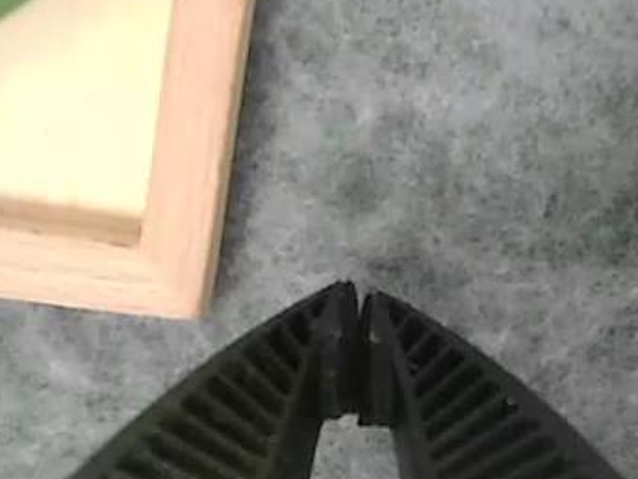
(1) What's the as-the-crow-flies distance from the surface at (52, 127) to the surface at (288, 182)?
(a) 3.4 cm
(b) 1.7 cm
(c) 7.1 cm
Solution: (a)
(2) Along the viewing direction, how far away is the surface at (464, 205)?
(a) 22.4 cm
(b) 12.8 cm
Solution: (b)
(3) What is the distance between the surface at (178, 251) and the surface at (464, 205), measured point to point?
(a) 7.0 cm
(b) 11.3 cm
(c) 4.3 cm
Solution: (c)
